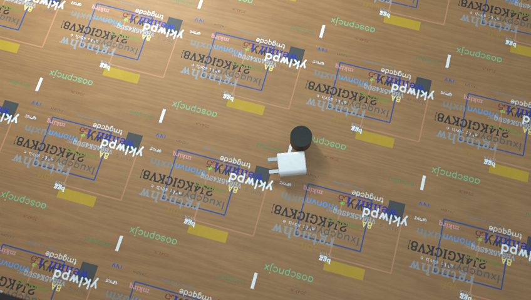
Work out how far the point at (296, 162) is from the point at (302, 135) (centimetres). 5
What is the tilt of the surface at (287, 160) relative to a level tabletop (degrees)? 0
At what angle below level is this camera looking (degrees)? 73
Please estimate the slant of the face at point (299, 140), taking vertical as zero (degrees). 90
